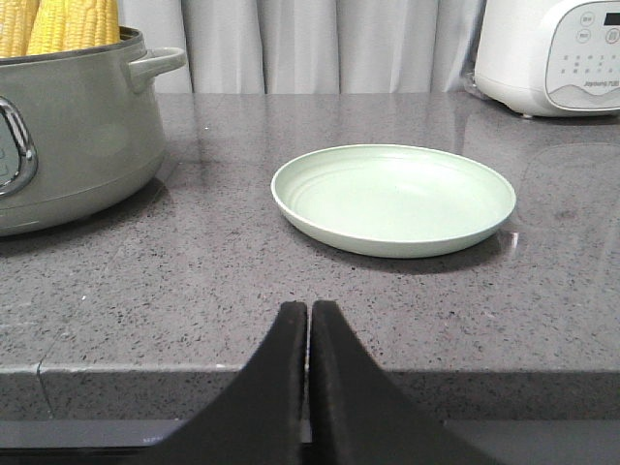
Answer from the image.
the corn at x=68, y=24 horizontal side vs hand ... left
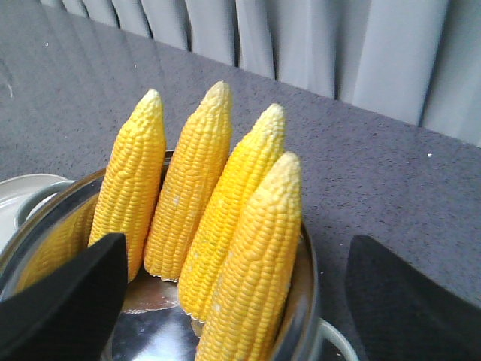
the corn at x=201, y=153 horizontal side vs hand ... left
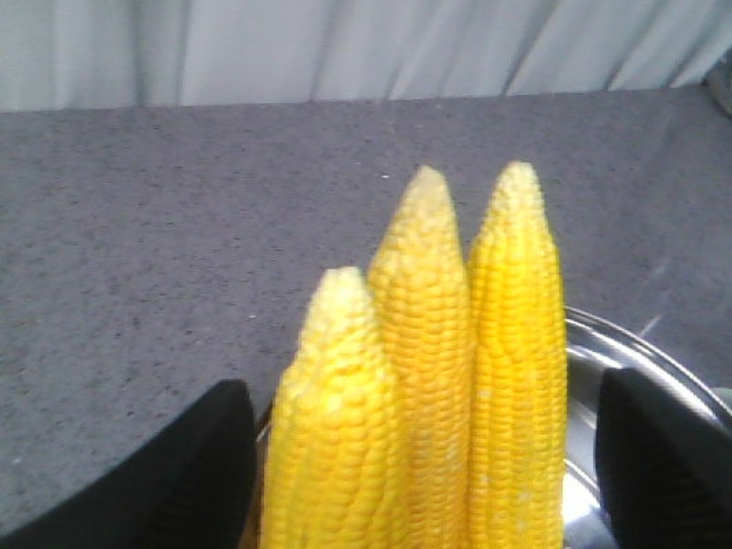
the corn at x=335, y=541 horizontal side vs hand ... left
